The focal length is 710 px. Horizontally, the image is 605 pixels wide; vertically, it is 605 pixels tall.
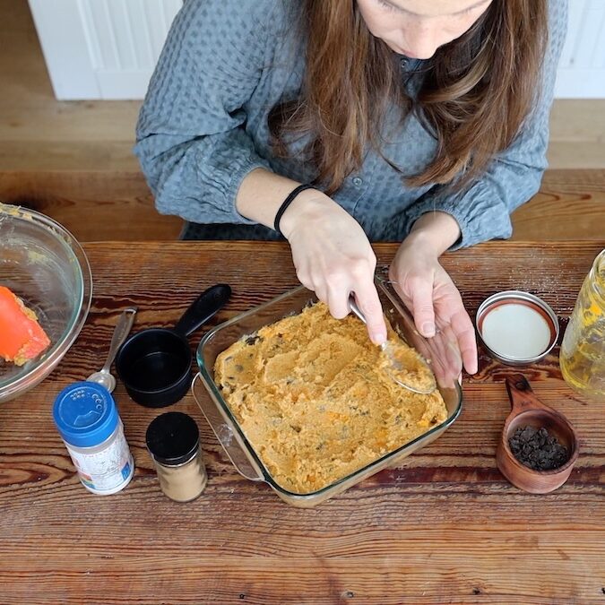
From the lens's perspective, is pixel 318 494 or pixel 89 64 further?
pixel 89 64

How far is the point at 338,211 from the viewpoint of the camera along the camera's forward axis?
114 cm

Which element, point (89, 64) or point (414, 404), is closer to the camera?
point (414, 404)

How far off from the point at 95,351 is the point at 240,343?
0.80 ft

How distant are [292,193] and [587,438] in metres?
0.61

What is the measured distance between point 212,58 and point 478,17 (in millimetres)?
443

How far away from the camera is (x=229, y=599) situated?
3.08 feet

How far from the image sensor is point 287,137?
1.29m

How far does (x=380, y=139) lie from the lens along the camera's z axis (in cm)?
126

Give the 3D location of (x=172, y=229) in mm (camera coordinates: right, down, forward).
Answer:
(-316, -176, 1722)

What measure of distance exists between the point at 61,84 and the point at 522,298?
83.5 inches

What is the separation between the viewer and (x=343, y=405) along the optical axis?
42.4 inches

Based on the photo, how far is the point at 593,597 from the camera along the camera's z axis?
3.10ft

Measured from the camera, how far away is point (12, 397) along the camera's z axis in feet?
3.57

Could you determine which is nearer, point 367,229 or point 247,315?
point 247,315

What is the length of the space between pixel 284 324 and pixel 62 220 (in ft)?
2.52

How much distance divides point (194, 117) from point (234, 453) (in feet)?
1.93

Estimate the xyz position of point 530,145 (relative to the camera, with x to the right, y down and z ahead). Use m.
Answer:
(0.43, -0.30, 1.33)

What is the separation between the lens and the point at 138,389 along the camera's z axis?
1065mm

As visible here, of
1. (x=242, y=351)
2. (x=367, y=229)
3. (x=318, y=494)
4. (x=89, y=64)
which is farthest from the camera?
(x=89, y=64)

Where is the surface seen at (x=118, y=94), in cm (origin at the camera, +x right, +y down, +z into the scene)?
(-71, -80, 272)

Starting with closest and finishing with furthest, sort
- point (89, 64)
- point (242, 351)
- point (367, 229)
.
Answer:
point (242, 351) → point (367, 229) → point (89, 64)

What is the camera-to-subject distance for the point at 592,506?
3.35ft
